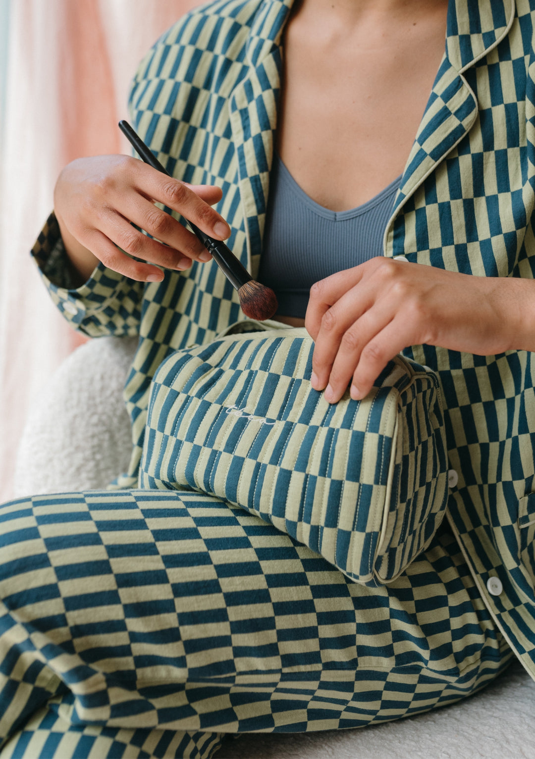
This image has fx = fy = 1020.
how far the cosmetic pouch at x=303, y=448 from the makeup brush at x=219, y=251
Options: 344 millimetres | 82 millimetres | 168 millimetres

168 millimetres

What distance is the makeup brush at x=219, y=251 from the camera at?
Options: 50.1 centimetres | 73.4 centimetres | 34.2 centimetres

73.4 centimetres

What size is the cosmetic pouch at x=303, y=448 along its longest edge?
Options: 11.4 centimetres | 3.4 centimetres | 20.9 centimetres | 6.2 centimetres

20.9 centimetres

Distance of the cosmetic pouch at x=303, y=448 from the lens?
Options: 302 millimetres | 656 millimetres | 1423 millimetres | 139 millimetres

656 millimetres

